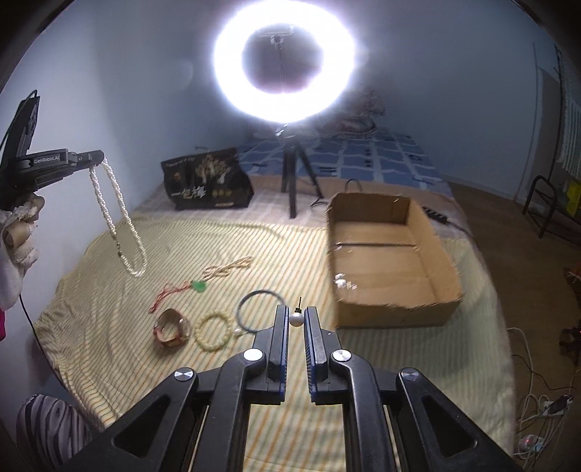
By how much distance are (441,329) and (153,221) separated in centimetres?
67.3

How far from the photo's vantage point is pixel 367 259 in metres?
0.353

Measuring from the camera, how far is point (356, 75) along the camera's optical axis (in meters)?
1.241

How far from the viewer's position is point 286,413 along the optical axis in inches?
7.27

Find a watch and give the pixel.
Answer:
(172, 327)

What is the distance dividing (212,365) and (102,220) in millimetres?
597

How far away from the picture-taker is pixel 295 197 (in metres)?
0.494

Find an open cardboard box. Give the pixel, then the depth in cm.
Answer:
[393,254], 35.6 cm

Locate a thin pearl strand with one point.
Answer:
(228, 270)

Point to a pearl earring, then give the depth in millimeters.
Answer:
(295,319), 126 millimeters

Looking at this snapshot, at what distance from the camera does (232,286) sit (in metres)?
0.338

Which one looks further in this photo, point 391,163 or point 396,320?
point 391,163

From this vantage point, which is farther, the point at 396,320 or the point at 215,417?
the point at 396,320

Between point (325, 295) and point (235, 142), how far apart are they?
110.9 centimetres

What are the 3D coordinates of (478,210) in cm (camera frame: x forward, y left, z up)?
(110.2, -124.7, 20.1)

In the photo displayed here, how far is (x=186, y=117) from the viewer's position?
78.0cm

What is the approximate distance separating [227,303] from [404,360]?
0.846 feet

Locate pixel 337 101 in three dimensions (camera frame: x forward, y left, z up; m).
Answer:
(0.987, -0.235, 0.694)

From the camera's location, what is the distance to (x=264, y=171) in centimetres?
75.2

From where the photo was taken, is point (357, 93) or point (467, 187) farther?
point (467, 187)

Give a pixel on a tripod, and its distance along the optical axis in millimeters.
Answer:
(292, 175), 478 millimeters

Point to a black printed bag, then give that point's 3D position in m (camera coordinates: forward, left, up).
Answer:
(207, 181), at (0.523, 0.206, 0.137)

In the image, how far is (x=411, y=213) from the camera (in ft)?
1.311
